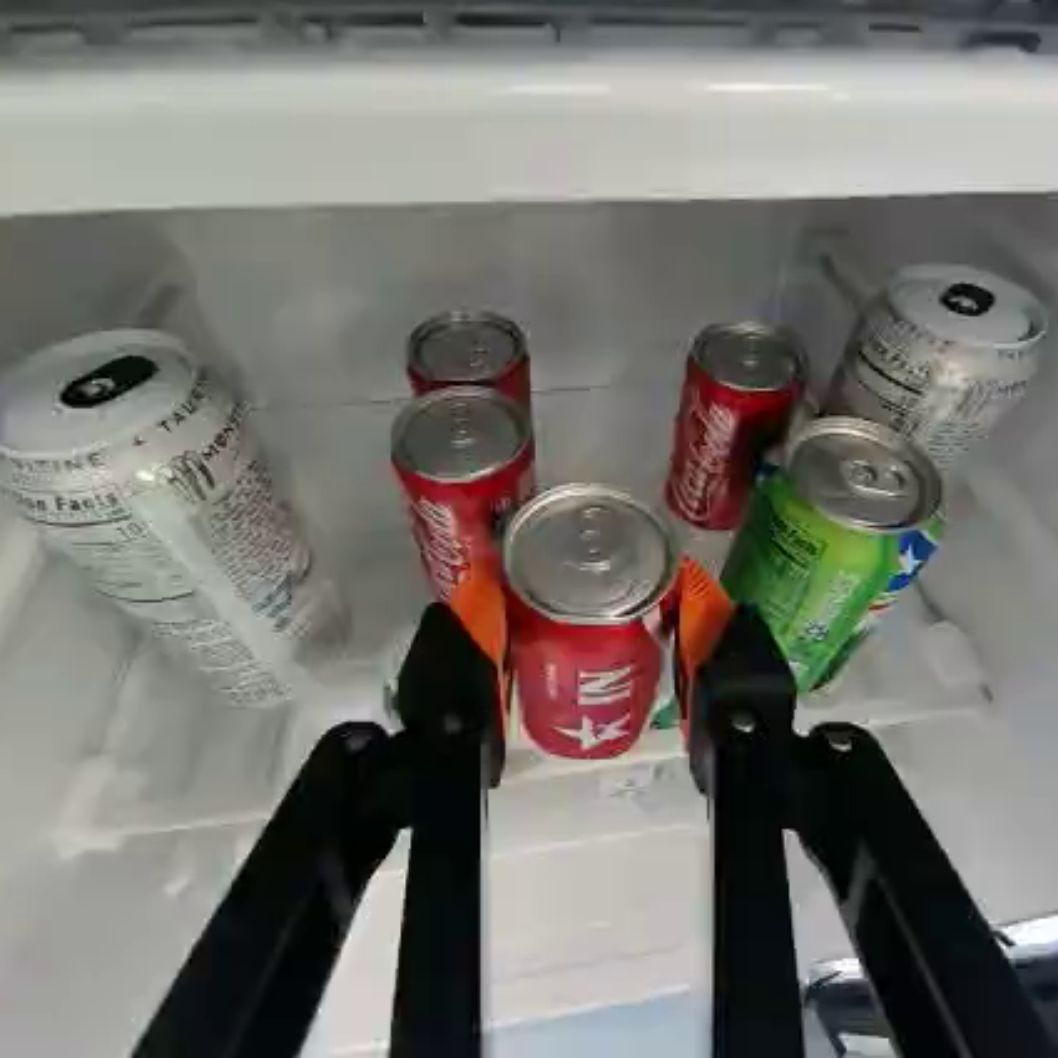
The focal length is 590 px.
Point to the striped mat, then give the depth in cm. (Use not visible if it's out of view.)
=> not visible
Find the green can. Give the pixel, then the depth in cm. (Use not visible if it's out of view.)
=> (830, 548), 19.7 centimeters
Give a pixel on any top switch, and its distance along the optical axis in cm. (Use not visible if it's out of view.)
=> not visible
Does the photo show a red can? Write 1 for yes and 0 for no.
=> 1
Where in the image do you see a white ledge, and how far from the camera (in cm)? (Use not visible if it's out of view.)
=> (571, 133), 7.7 centimeters
